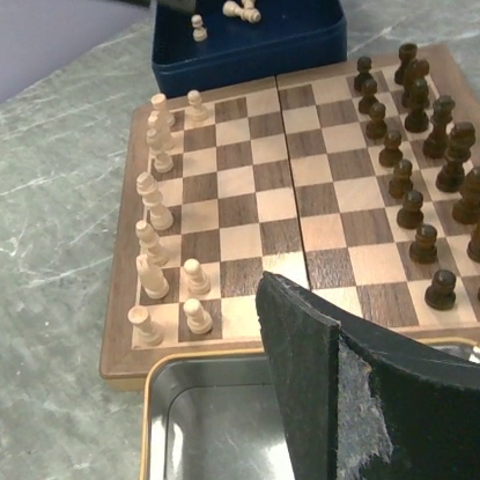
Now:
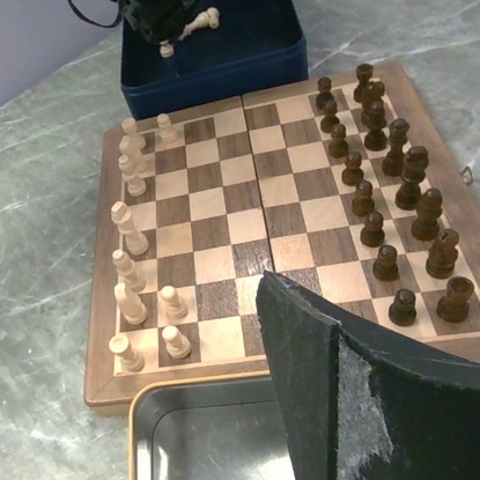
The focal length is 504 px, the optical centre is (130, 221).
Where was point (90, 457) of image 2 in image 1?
[103, 431]
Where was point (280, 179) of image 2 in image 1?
[313, 159]
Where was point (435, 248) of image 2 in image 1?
[479, 229]
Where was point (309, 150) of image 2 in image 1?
[345, 131]
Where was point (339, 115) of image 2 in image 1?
[378, 96]
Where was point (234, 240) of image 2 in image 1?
[262, 218]
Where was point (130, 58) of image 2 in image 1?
[161, 37]
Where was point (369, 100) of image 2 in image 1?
[412, 78]
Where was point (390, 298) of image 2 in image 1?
[427, 281]
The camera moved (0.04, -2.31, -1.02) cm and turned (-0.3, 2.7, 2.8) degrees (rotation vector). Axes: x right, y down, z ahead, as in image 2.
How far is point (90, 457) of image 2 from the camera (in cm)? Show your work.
In image 1: (103, 431)
Lens distortion: small
Corrected for the turn = (103, 431) rotated by (0.3, -2.7, -2.8) degrees = (89, 430)
Shift in y = 430 - 457 = -27 px
Pixels from centre = 430 - 221 = 209 px
Depth = (focal length * move down - pixels from centre * move ahead) / shift = (504 * (-2.31) - 209 * (-1.02)) / (-27) = (-1164.24 - (-213.18)) / (-27) = -951.06 / (-27) = 35.2 cm
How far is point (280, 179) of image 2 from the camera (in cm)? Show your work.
In image 1: (313, 159)
Lens distortion: small
Corrected for the turn = (313, 159) rotated by (0.3, -2.7, -2.8) degrees = (283, 149)
Shift in y = 149 - 179 = -30 px
Pixels from centre = 149 - 221 = -72 px
Depth = (focal length * move down - pixels from centre * move ahead) / shift = (504 * (-2.31) - (-72) * (-1.02)) / (-30) = (-1164.24 - 73.44) / (-30) = -1237.68 / (-30) = 41.3 cm
